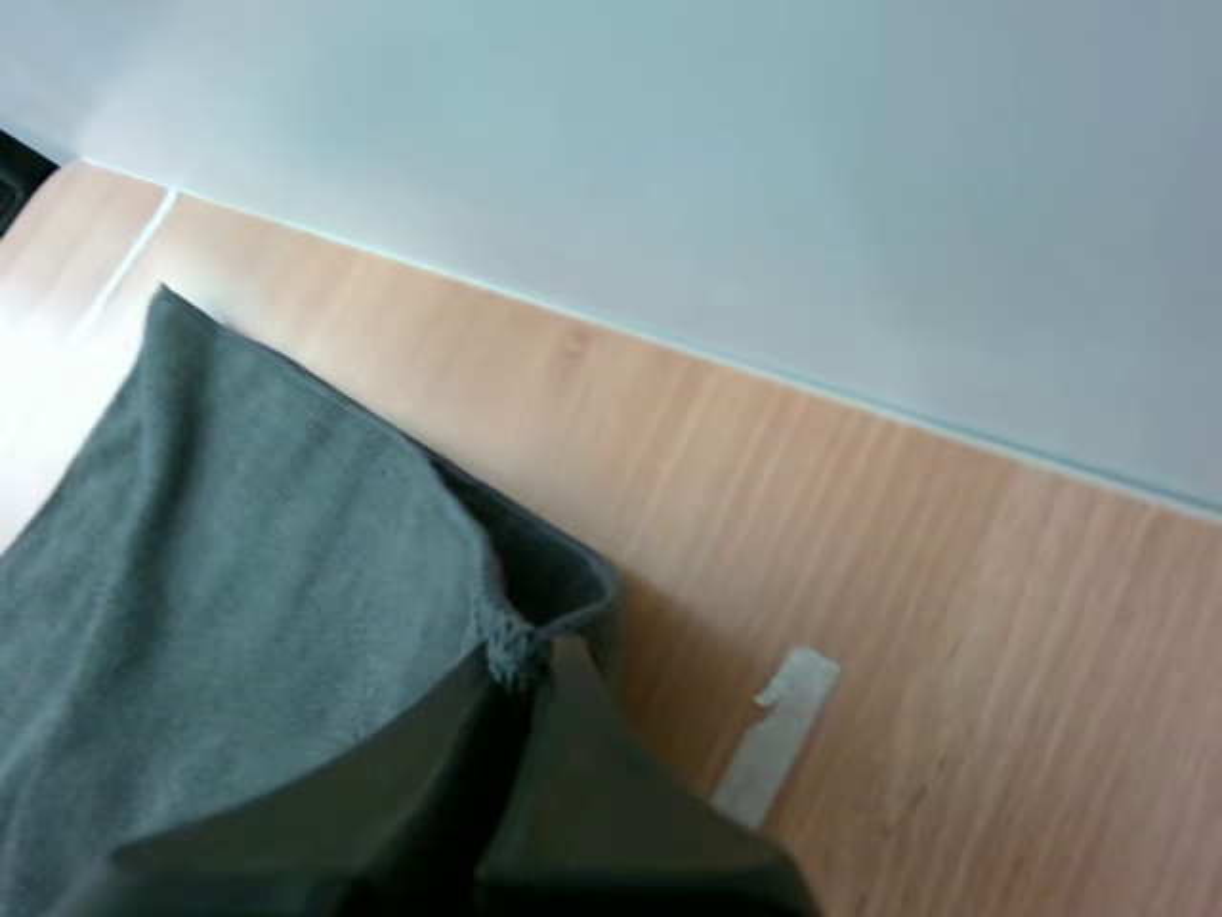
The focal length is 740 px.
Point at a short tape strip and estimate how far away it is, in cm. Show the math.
Location: (774, 751)
Endpoints: (751, 724), (803, 749)
Apparent span = √((803 − 751)² + (749 − 724)²) = 58 px
True span ≈ 1.3 cm
Depth = focal length × true span / apparent span = 740 × 1.3 / 58 = 16.6 cm
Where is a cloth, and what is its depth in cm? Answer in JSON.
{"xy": [231, 554], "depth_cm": 27.1}
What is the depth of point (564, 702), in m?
0.090
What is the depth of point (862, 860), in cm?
15.7
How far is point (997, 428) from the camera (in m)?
0.182
